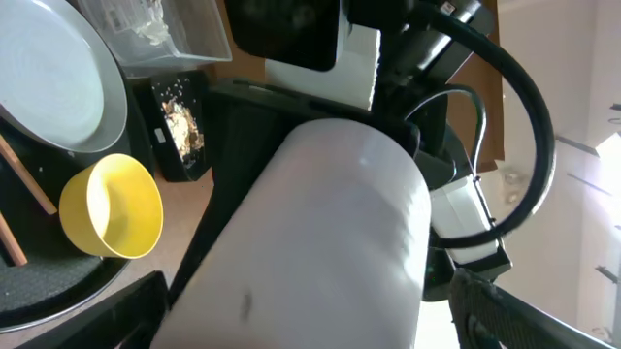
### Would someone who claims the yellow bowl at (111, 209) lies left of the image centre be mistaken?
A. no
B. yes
A

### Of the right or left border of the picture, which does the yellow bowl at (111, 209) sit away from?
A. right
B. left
A

